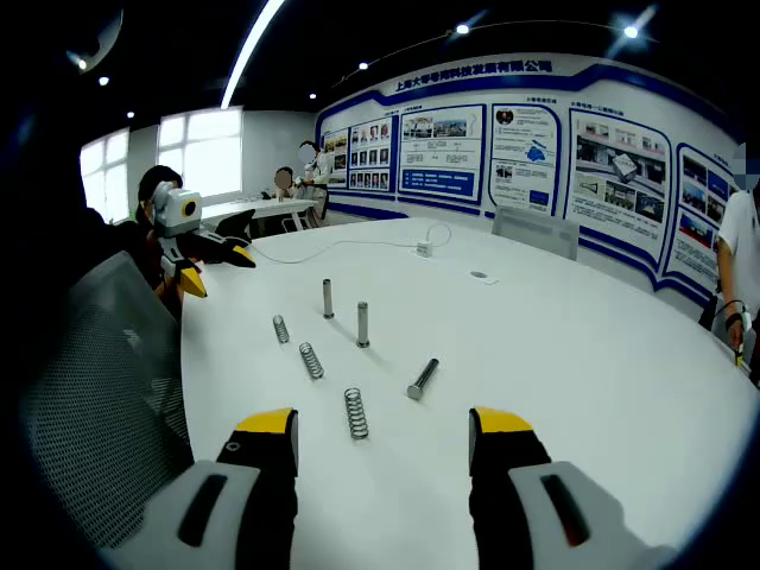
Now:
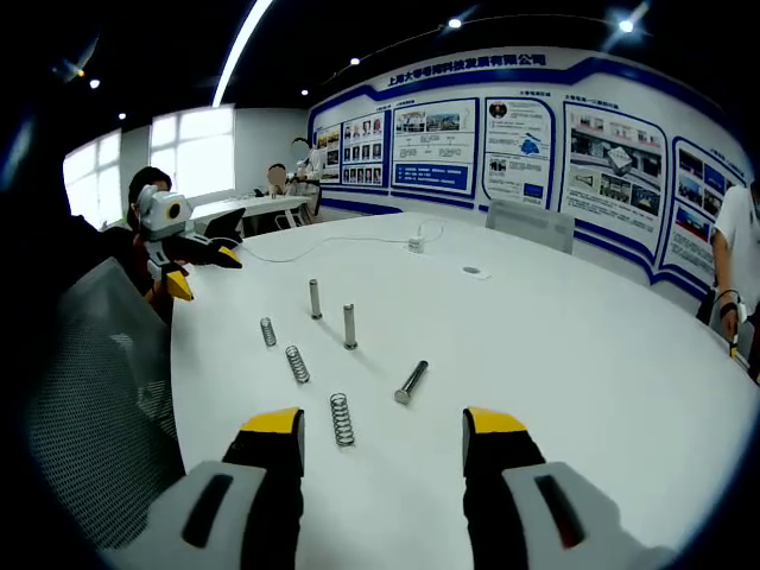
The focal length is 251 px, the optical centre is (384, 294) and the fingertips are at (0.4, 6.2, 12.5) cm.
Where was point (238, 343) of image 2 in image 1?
[250, 340]
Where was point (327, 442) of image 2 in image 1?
[341, 435]
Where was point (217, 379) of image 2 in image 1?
[229, 374]
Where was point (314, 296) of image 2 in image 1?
[326, 295]
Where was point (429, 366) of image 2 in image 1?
[440, 364]
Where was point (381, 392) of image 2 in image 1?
[394, 388]
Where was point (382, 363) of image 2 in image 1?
[394, 361]
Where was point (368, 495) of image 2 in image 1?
[380, 489]
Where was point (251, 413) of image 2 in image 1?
[248, 413]
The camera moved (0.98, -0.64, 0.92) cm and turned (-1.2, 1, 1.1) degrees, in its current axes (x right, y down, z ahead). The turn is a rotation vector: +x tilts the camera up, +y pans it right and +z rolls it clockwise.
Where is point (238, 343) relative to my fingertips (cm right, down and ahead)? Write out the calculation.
Same point in image 1: (250, 340)
Lens distortion: too large to triangulate
Depth by eye ≈ 29.0 cm
Right of the camera ≈ -19.5 cm
Down from the camera ≈ 6.6 cm
From the fingertips = (right, down, depth) - fingertips = (-19.5, 6.6, 29.0) - (0.4, 6.2, 12.5) = (-19.9, 0.4, 16.5) cm
Between the fingers? no
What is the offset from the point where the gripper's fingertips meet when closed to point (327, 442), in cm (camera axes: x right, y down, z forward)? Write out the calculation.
Same point in image 1: (341, 435)
Lens distortion: too large to triangulate
Depth by eye ≈ 18.3 cm
Right of the camera ≈ -4.9 cm
Down from the camera ≈ 12.6 cm
From the fingertips = (right, down, depth) - fingertips = (-4.9, 12.6, 18.3) - (0.4, 6.2, 12.5) = (-5.3, 6.4, 5.8) cm
Between the fingers? no
